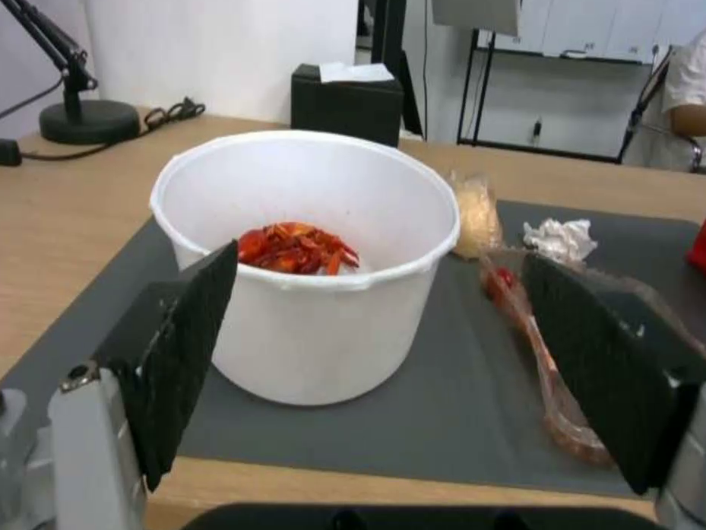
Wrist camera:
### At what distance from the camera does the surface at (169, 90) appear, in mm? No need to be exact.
Approximately 794 millimeters.

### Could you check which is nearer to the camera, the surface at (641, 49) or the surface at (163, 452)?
The surface at (163, 452) is nearer the lens.

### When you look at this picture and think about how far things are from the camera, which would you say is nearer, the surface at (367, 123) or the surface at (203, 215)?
I'd say the surface at (203, 215).

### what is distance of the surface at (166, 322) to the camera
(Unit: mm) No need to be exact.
It's about 84 millimeters away.

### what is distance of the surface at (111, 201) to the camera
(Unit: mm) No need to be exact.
It's 451 millimeters away.

